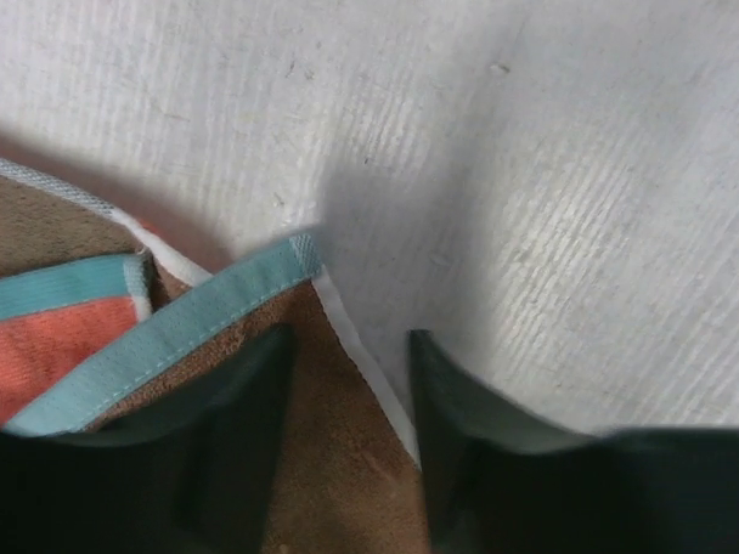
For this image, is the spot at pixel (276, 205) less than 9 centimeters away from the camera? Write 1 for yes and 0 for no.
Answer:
0
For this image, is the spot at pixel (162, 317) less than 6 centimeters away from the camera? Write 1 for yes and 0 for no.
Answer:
0
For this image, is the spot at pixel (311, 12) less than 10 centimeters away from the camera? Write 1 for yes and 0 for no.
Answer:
0
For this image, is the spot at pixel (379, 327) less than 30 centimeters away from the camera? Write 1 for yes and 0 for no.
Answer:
1
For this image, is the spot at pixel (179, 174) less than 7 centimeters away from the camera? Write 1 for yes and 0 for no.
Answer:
0
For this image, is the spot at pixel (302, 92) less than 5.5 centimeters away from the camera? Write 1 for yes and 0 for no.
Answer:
0
